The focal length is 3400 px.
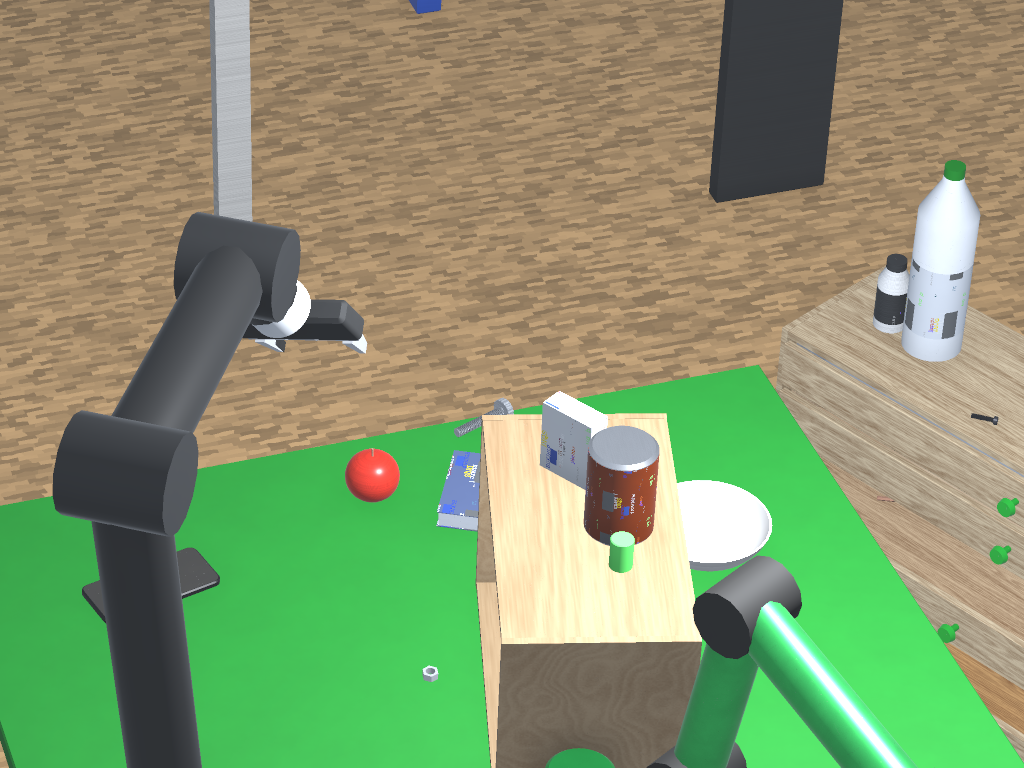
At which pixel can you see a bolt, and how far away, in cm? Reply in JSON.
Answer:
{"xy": [476, 422], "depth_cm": 408.8}

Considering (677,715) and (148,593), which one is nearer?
(148,593)

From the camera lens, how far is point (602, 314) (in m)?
5.756

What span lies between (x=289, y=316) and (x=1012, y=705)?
187.6 cm

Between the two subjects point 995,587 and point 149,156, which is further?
point 149,156

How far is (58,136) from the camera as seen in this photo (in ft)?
20.120

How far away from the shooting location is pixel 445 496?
3.968 m

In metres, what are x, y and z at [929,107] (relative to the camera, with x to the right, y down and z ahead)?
(0.774, -0.513, 6.313)

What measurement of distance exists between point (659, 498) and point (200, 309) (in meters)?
0.628

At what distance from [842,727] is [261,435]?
8.205 feet

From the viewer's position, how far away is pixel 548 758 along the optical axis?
139.10 inches

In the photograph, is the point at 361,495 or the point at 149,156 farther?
the point at 149,156

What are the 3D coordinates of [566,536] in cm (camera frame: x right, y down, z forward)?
(5.7, 16.0, 357.3)

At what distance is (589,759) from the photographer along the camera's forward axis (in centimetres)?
349.6

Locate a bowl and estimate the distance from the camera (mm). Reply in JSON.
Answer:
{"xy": [721, 524], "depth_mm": 3969}

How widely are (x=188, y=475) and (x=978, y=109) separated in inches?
139.22

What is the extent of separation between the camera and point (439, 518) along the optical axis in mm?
3952

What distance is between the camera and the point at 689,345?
18.683 ft

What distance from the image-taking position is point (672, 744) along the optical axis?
3532 mm
